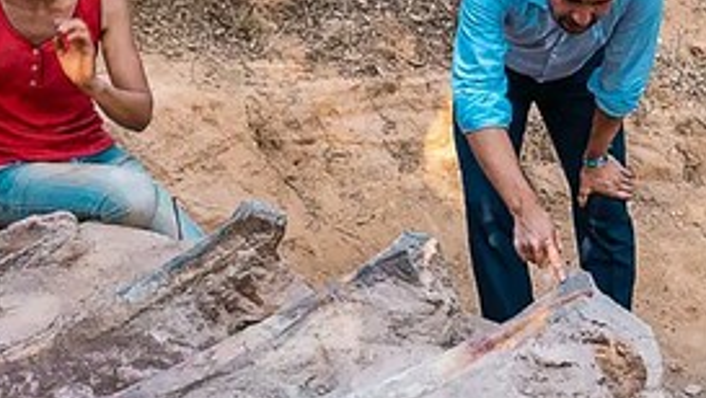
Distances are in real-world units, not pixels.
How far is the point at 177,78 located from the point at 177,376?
101 inches

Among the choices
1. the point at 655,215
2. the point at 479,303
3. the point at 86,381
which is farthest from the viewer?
the point at 655,215

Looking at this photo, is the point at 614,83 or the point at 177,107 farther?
the point at 177,107

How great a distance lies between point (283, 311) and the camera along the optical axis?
2.96 metres

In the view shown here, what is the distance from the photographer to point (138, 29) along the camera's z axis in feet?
18.3

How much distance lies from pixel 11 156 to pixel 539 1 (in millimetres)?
1298

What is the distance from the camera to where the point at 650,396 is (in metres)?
2.73

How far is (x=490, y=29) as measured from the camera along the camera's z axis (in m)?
3.44

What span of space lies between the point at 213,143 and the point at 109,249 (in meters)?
1.69

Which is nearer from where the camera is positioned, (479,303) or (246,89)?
(479,303)

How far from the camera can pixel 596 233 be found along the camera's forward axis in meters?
3.99

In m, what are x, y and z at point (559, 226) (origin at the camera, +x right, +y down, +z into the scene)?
(0.67, 0.09, 5.03)

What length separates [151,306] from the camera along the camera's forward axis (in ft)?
9.81

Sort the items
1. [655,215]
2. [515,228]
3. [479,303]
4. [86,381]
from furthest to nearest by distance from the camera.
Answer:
[655,215], [479,303], [515,228], [86,381]

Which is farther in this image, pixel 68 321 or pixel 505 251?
pixel 505 251

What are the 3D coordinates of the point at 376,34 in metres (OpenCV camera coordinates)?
(0.09, -0.59, 5.65)

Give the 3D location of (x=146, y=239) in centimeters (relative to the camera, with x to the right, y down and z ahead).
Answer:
(-45, 9, 345)

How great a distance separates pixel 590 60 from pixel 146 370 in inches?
57.7

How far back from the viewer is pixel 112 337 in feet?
9.58

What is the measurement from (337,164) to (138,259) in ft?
6.16

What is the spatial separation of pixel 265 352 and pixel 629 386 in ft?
2.16

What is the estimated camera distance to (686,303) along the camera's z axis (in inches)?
192

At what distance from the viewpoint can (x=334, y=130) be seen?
5219 millimetres
